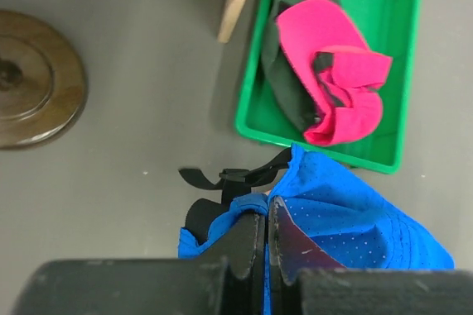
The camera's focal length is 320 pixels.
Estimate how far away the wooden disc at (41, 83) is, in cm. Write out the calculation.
Real size ≈ 13.6 cm
Endpoints: (41, 21), (41, 140)
Apparent size = 140 - 21 = 119 px
Distance from the camera = focal length * real size / apparent size = 320 * 13.6 / 119 = 36.6 cm
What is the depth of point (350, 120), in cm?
41.2
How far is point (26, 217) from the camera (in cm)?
36.2
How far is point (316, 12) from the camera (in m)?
0.463
